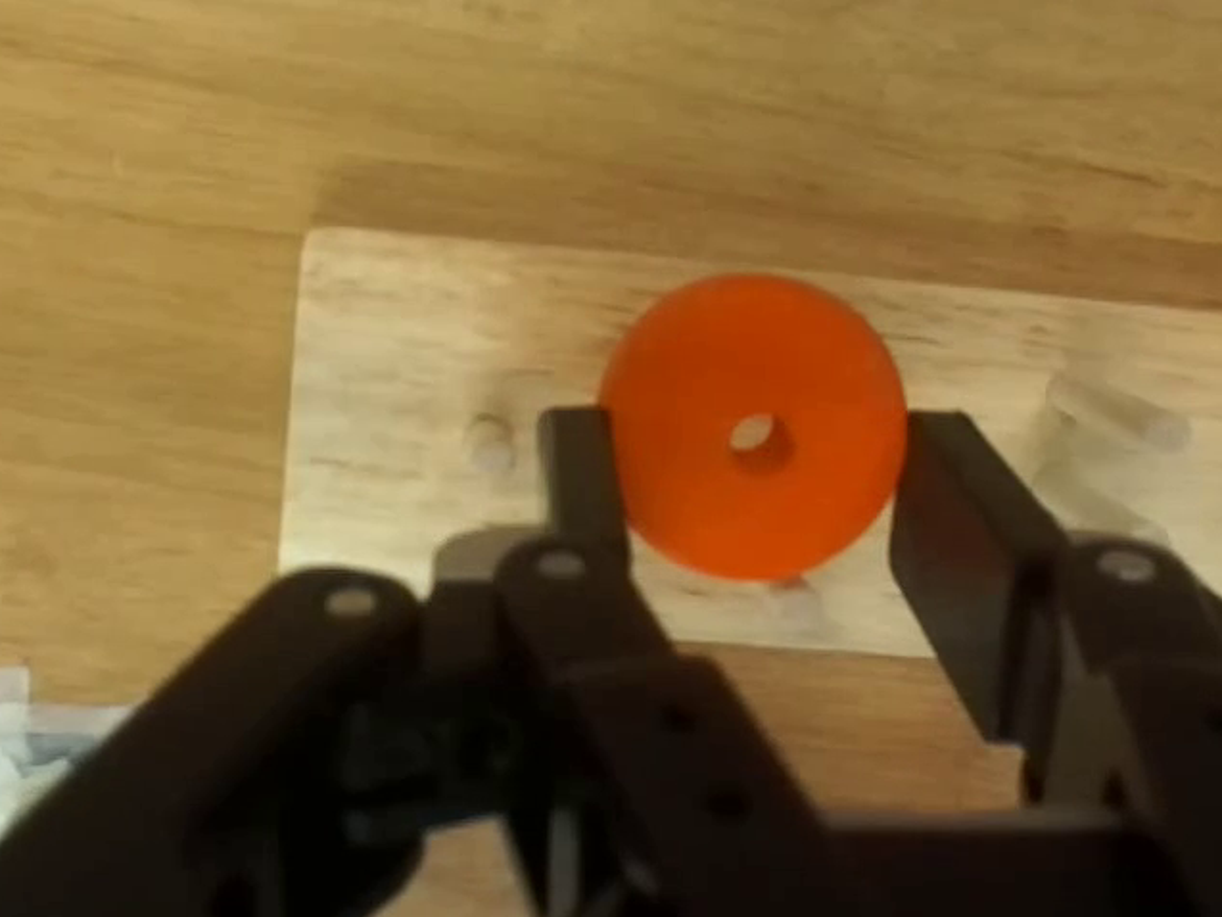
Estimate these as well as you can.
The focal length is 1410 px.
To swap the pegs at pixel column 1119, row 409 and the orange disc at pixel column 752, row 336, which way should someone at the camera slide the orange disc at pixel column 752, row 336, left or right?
right
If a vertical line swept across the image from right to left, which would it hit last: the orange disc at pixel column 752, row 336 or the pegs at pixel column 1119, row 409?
the orange disc
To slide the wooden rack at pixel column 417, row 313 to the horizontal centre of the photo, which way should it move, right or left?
right
